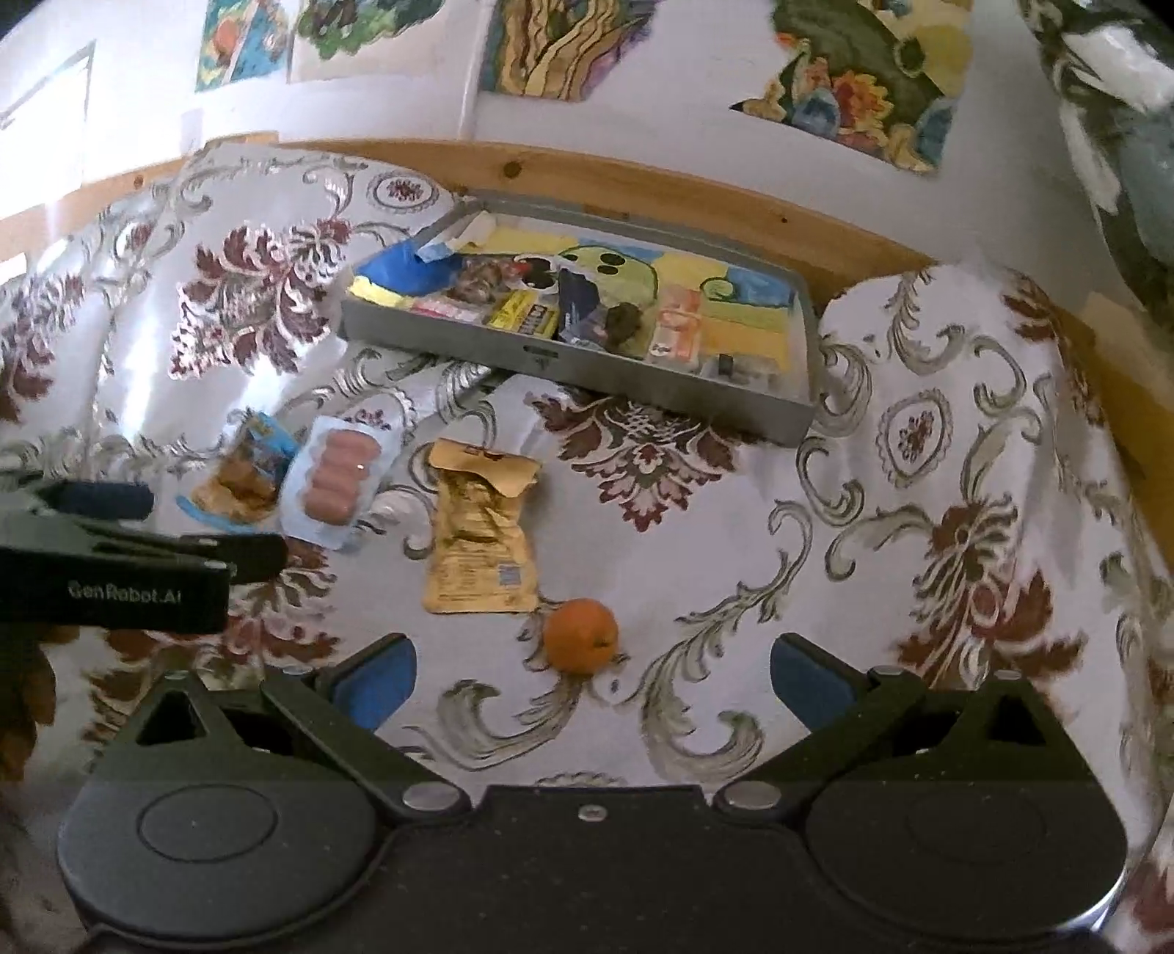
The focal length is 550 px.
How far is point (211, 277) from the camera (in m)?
0.343
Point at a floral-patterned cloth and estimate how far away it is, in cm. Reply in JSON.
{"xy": [952, 528], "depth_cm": 24.5}
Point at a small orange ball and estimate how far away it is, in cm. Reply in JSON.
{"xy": [580, 634], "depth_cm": 25.1}
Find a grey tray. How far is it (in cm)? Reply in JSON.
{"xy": [776, 419], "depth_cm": 33.9}
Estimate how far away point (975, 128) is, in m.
0.383
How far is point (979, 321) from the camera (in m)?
0.314
